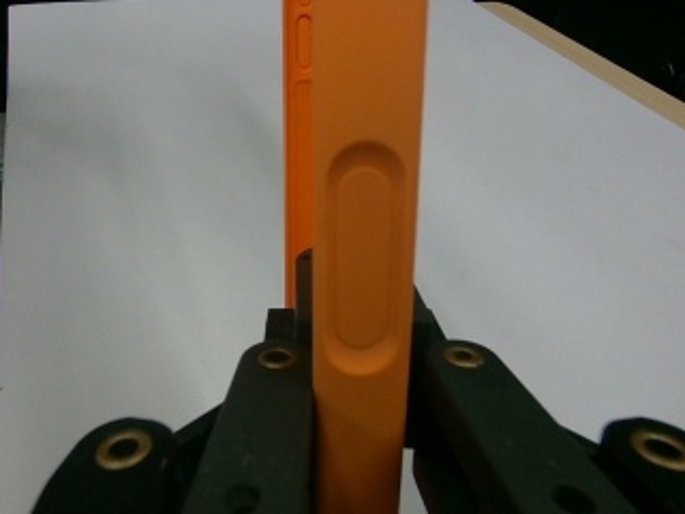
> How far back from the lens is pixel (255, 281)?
22.9 centimeters
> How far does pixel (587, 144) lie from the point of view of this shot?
36.6 centimeters
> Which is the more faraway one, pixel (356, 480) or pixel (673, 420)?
pixel (673, 420)
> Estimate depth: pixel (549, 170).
33.4 centimeters
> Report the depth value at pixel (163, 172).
27.7 centimeters
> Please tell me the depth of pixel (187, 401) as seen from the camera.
18.2 centimeters
